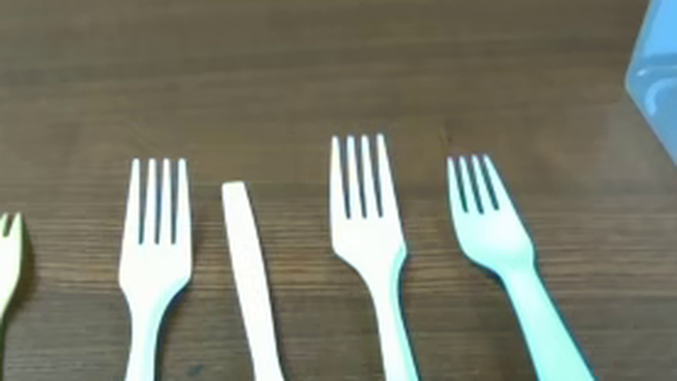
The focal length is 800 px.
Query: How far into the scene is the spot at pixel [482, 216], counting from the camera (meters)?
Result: Somewhere near 0.318 meters.
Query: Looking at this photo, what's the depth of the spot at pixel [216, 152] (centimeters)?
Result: Roughly 34.3 centimeters.
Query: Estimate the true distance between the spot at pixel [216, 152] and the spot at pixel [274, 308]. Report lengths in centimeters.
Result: Just about 8.9 centimeters.
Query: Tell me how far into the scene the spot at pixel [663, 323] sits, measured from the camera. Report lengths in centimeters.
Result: It's about 29.2 centimeters away.
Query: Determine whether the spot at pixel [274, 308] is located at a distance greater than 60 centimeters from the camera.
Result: nope
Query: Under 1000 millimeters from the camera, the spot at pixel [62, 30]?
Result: yep
